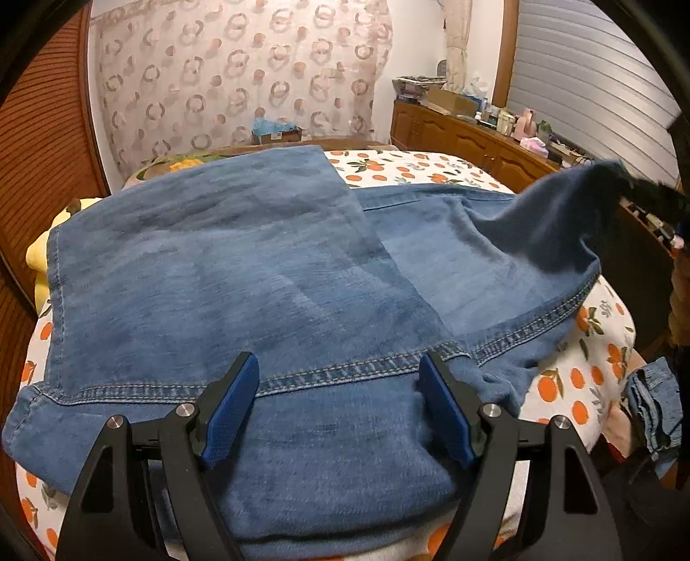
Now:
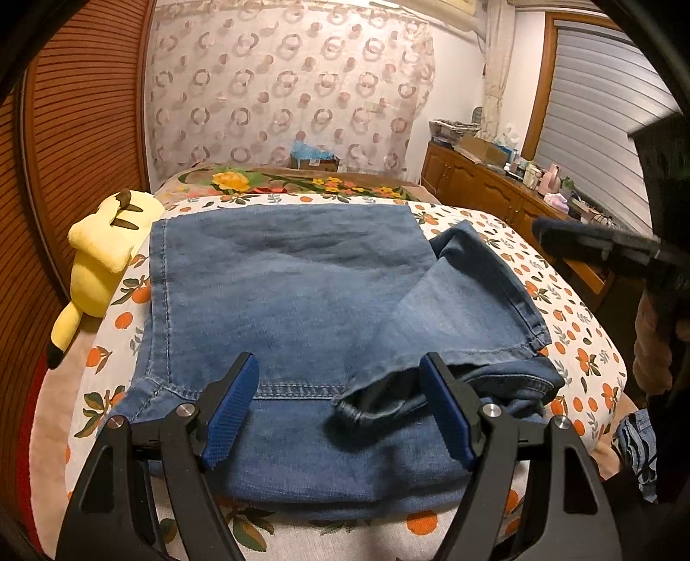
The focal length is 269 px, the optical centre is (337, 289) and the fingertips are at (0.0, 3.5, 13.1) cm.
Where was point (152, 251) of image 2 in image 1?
[50, 258]
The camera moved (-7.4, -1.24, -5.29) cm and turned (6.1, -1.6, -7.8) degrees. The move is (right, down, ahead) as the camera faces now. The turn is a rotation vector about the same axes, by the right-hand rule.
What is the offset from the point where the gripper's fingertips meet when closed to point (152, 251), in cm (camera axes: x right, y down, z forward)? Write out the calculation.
In image 1: (50, 258)
Lens distortion: too large to triangulate
Depth ≈ 18.0 cm
Right of the camera ≈ -15.2 cm
Down from the camera ≈ -3.2 cm
Offset = (right, down, depth) − fingertips = (-15.2, -3.2, 18.0) − (0.0, 3.5, 13.1) = (-15.2, -6.7, 4.9) cm
Between the fingers? no
